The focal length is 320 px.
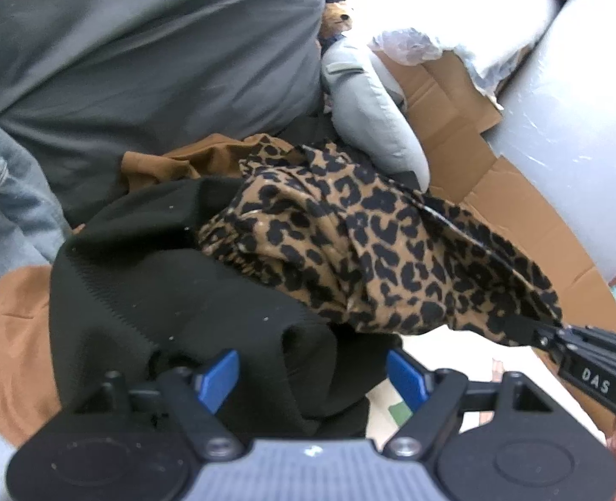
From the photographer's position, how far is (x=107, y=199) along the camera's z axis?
0.828 ft

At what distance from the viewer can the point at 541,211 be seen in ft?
1.592

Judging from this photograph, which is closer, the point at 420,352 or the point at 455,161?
the point at 420,352

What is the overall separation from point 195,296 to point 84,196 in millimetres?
174

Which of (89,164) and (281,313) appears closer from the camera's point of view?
(281,313)

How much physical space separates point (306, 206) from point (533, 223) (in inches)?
20.90

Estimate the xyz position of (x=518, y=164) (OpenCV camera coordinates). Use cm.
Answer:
(39.2, -17.1, 49.2)

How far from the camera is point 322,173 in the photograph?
21.4 centimetres

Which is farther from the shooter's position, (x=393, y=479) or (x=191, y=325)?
(x=191, y=325)

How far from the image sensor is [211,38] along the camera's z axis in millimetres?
263

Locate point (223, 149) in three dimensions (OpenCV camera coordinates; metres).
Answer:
(-0.086, -0.104, 0.311)

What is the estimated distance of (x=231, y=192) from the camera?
9.23 inches

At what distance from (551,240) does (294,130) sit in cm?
50.6

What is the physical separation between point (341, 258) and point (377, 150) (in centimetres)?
24.5

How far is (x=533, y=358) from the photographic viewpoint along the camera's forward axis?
0.509m

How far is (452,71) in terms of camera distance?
0.449m

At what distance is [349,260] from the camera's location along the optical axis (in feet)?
0.647

